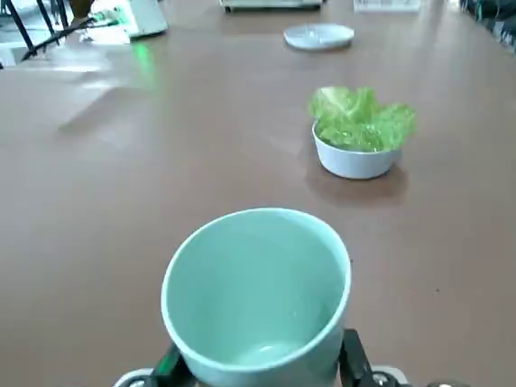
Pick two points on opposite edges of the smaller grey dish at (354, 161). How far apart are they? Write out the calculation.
Real size: about 9.8 cm
Opposite edges: (315, 145), (389, 168)
Size in pixels = sqrt((389 - 315)^2 + (168 - 145)^2) = 77 px
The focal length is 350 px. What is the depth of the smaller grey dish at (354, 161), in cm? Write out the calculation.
Distance = focal length * real size / size in pixels = 350 * 9.8 / 77 = 44.5 cm
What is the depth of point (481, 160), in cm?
47.2
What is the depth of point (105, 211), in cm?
40.5
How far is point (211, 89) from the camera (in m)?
0.68
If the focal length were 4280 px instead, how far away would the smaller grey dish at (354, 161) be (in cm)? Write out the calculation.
Distance = focal length * real size / size in pixels = 4280 * 9.8 / 77 = 544.7 cm
